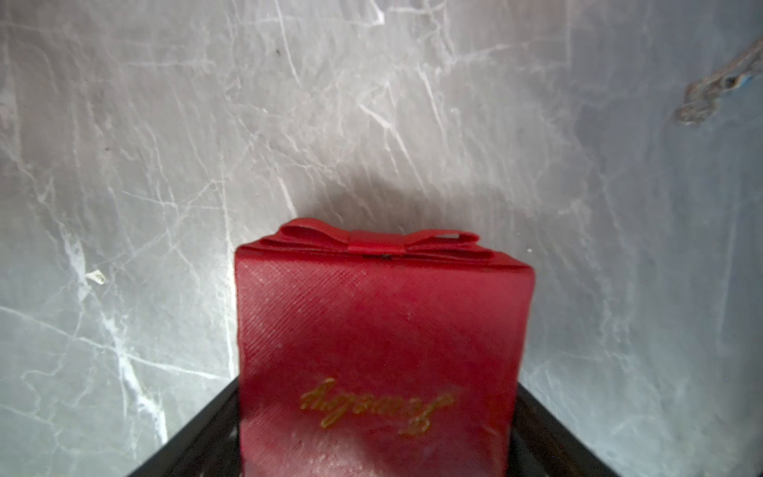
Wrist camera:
Q: What's the lateral misalignment of the bow near (335, 239) relative to the jaws? Use a full sentence.
A: Laterally, the bow near (335, 239) lies away from the gripper tips by 1.2 centimetres to the left.
Q: Exercise: find the lateral displacement from the fingertips to the red gift box near (382, 323). Use a full sentence.
A: The left-right offset of the red gift box near (382, 323) with respect to the end effector is 0.2 centimetres to the right.
Q: i need the depth for the red gift box near (382, 323)
Use a full sentence.
A: Relative to the camera, the red gift box near (382, 323) sits at a depth of 7.3 centimetres.
